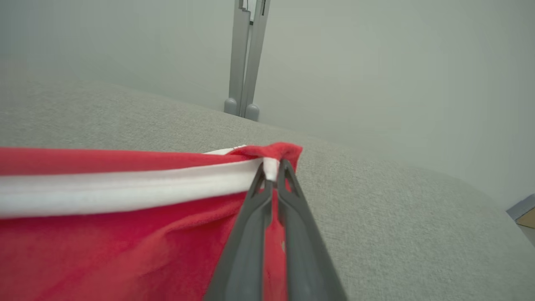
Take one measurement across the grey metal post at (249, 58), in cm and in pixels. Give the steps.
True span ≈ 7.6 cm
Edges: (231, 57), (260, 60)
Span in the image = √((260 − 231)² + (60 − 57)²) = 29 px
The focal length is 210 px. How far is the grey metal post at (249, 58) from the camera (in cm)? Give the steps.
Depth = focal length × true span ÷ span in the image = 210 × 7.6 ÷ 29 = 55.0 cm
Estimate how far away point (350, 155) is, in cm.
30.9
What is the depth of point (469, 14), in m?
0.394
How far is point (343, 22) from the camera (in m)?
0.448
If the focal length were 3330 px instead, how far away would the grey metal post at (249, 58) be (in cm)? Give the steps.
Depth = focal length × true span ÷ span in the image = 3330 × 7.6 ÷ 29 = 872.7 cm
